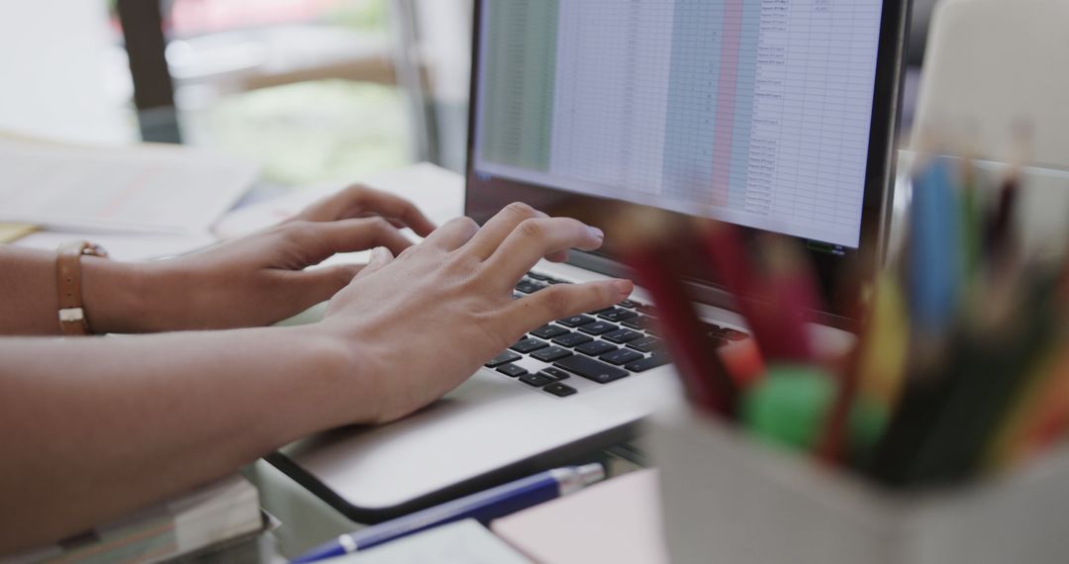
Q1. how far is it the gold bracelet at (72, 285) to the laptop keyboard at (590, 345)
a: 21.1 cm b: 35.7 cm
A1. b

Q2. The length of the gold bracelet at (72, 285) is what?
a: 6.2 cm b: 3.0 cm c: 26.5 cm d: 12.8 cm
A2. a

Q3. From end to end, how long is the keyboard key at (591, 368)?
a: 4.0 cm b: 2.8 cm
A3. a

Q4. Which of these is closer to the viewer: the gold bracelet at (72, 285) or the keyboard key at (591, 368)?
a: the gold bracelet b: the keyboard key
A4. b

